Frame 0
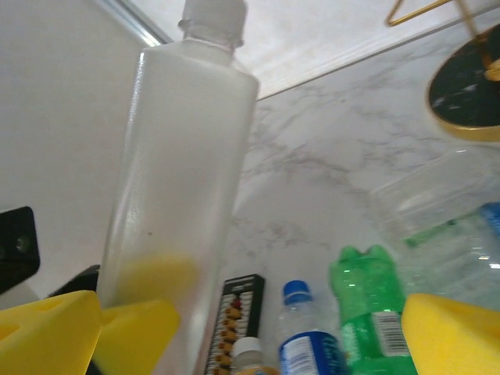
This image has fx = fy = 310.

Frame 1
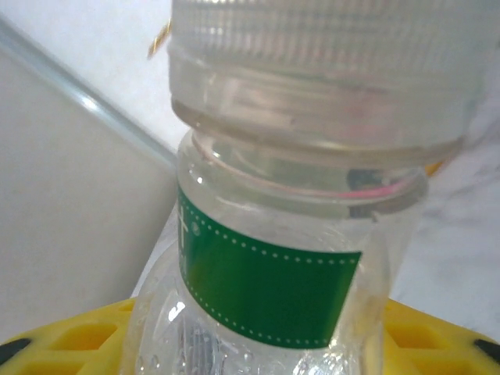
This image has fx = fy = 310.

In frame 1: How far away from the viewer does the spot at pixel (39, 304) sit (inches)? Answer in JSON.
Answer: {"value_in": 25.0}
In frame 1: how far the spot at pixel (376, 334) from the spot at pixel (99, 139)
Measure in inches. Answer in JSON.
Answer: {"value_in": 33.2}
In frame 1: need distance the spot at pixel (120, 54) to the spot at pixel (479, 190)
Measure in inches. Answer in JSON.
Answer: {"value_in": 25.6}
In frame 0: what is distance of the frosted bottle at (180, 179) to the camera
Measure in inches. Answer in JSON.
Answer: {"value_in": 5.4}
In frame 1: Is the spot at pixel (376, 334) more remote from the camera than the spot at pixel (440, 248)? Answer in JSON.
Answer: {"value": false}
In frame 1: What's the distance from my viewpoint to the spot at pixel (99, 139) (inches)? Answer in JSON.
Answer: {"value_in": 30.9}
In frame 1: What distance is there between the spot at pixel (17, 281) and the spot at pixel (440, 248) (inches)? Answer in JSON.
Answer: {"value_in": 29.1}
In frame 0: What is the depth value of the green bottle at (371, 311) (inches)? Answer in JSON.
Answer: {"value_in": 9.1}
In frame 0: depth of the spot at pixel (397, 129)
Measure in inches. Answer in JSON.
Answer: {"value_in": 15.4}
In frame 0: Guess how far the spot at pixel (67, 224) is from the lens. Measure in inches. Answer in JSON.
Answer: {"value_in": 24.6}
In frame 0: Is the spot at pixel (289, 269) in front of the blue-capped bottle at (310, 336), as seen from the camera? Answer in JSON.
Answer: {"value": false}
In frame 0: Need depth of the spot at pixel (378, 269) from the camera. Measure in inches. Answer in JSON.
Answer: {"value_in": 10.2}
